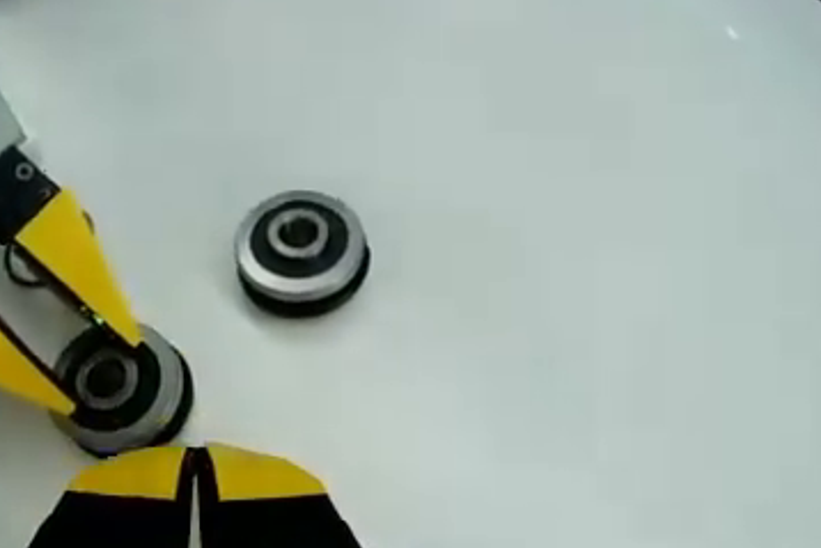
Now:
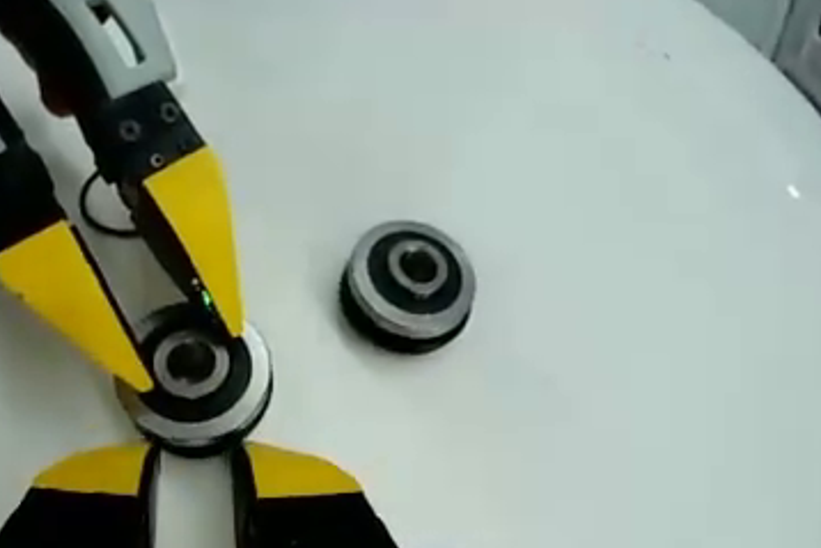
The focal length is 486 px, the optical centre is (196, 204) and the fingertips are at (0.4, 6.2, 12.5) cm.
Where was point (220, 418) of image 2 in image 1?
[143, 419]
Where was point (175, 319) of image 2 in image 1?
[87, 345]
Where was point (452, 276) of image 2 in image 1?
[336, 232]
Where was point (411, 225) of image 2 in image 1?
[287, 196]
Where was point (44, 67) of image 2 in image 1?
out of view
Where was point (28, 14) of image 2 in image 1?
out of view
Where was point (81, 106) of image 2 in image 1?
out of view
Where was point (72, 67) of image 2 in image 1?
out of view
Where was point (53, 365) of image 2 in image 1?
[12, 416]
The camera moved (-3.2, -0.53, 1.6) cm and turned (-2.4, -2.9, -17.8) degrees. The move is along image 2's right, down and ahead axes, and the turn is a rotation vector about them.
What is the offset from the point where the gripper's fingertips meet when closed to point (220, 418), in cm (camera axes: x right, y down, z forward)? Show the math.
Same point in image 1: (143, 419)
Lens distortion: too large to triangulate
Depth by eye ≈ 11.3 cm
Right of the camera ≈ 0.6 cm
Down from the camera ≈ 5.3 cm
Offset = (right, down, depth) − fingertips = (0.6, 5.3, 11.3) − (0.4, 6.2, 12.5) = (0.2, -0.9, -1.2) cm
Between the fingers? yes
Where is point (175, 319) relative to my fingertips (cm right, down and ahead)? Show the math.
Same point in image 1: (87, 345)
Lens distortion: too large to triangulate
Depth by eye ≈ 13.2 cm
Right of the camera = (x − centre x) × depth / focal length = (175 − 196) × 13.2 / 486 = -0.6 cm
Down from the camera = (y − centre y) × depth / focal length = (319 − 204) × 13.2 / 486 = 3.1 cm
Offset = (right, down, depth) − fingertips = (-0.6, 3.1, 13.2) − (0.4, 6.2, 12.5) = (-1.0, -3.1, 0.7) cm
Between the fingers? no
